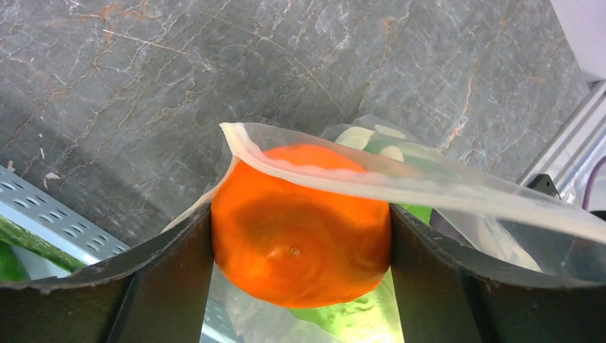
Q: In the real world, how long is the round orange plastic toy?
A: About 3.0 in.
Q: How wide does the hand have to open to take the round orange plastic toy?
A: About 1.8 in.
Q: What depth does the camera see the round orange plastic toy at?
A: About 4.7 in.
